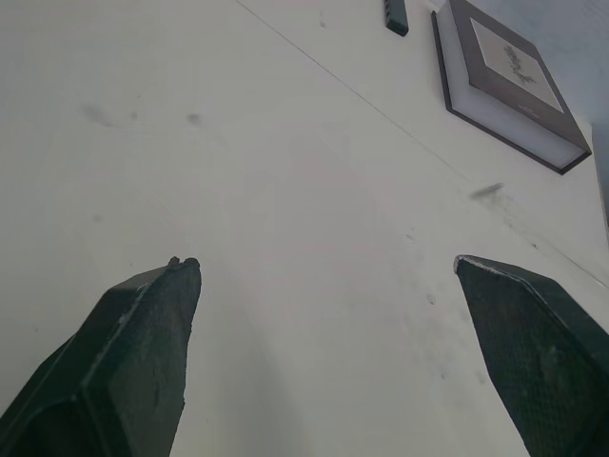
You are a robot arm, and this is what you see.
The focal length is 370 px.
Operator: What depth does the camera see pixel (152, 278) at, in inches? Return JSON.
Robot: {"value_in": 3.0}
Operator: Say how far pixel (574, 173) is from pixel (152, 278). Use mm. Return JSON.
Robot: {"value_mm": 490}
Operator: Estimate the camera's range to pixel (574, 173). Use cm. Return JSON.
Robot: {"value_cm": 42.7}
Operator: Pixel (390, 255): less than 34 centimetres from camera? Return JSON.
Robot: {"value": true}
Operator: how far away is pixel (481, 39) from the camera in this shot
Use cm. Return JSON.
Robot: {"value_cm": 46.5}
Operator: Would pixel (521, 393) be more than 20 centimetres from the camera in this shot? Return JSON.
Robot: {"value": false}
